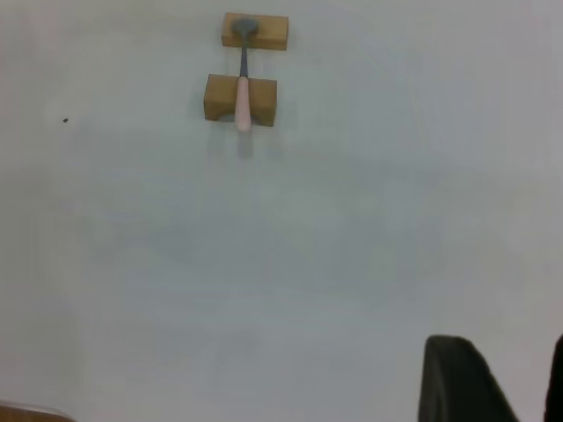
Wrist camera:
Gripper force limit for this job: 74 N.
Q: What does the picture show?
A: A small utensil with a dark head and a pink handle rests across brown blocks on a pale surface, with black gripper fingers at the lower right.
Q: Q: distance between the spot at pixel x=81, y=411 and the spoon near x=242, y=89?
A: About 24.0 cm
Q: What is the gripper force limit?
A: The gripper force limit is 74 N.
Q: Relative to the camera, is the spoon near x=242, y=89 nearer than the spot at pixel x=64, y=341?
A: No
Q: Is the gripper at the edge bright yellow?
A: No, it's black.
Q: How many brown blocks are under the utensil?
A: Two.
